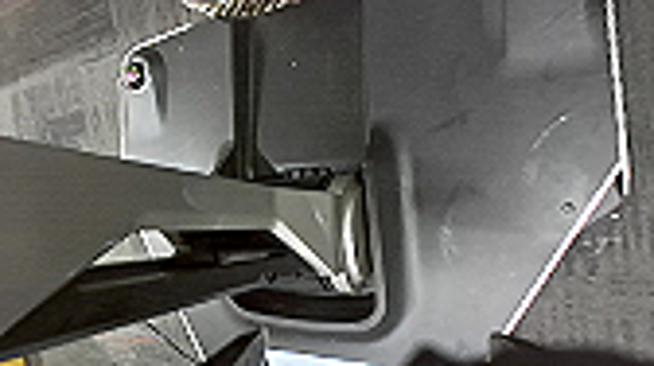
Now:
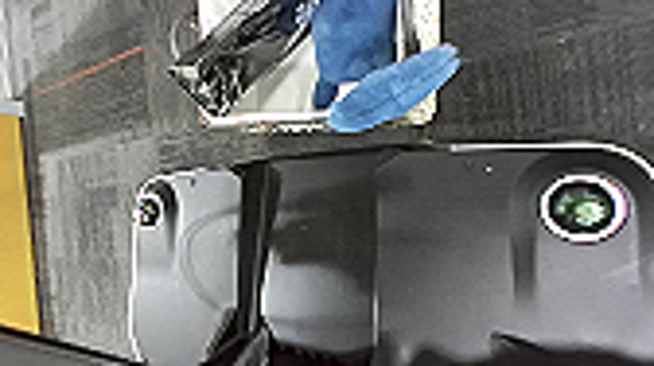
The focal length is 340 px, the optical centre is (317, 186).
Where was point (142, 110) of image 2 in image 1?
[105, 27]
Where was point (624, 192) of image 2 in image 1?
out of view
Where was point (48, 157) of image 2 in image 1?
[2, 92]
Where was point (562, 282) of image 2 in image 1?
[523, 36]
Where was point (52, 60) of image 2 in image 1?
out of view
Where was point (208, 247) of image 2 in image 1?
[201, 94]
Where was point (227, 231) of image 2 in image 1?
[220, 75]
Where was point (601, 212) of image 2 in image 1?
out of view
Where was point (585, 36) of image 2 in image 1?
out of view
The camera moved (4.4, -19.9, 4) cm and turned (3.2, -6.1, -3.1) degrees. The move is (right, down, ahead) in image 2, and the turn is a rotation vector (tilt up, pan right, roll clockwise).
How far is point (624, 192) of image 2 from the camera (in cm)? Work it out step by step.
Match in image 1: out of view, so can't triangulate
Depth by eye ~ 25.8 cm
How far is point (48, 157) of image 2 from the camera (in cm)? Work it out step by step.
Match in image 1: (2, 92)
Lens distortion: small
Corrected for the turn = (2, 92) rotated by (-3.2, 6.1, 3.1) degrees = (71, 105)
Shift in y = 105 - 157 = -52 px
Pixels from centre = 105 - 186 = -81 px
Depth = (focal length * move down - pixels from centre * move ahead) / shift = (340 * (-19.9) - (-81) * 4) / (-52) = (-6766 - (-324)) / (-52) = -6442 / (-52) = 123.9 cm
